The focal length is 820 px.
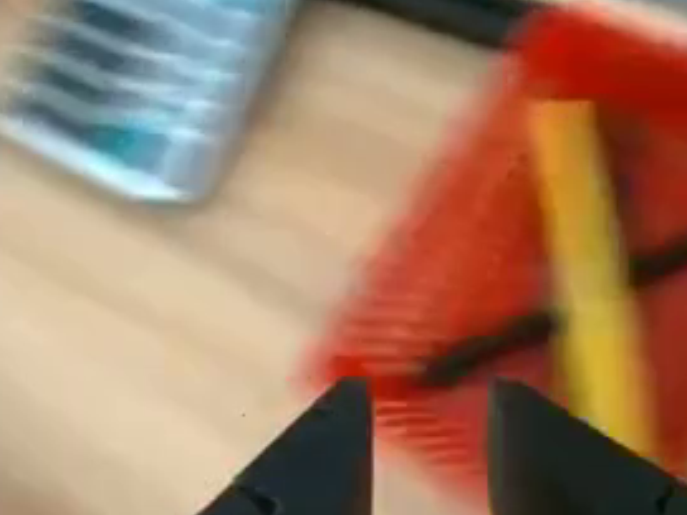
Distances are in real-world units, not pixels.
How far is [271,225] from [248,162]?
3.3 centimetres

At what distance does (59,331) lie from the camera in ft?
1.190

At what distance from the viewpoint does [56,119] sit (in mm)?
383

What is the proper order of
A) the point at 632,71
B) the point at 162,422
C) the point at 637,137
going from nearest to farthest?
the point at 632,71
the point at 637,137
the point at 162,422

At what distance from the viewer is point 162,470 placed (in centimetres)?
32.7

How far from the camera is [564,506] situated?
7.7 centimetres

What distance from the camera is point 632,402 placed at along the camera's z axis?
25.7cm

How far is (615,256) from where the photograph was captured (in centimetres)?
27.9

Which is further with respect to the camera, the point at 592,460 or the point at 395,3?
the point at 395,3

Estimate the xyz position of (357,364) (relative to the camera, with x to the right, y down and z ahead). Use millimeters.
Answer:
(5, 36, 277)

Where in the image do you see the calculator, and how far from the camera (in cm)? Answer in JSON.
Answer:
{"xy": [152, 13], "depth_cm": 37.2}

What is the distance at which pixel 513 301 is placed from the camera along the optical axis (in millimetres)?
301

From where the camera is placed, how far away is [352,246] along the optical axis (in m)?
0.332

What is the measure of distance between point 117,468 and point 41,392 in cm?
5.2

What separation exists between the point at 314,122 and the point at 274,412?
12.5 cm

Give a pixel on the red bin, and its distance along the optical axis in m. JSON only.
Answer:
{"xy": [620, 241], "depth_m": 0.284}

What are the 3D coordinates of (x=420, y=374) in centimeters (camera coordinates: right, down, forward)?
(2.8, 4.2, 29.4)

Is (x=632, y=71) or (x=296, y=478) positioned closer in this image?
(x=296, y=478)

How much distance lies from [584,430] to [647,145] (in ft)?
0.752
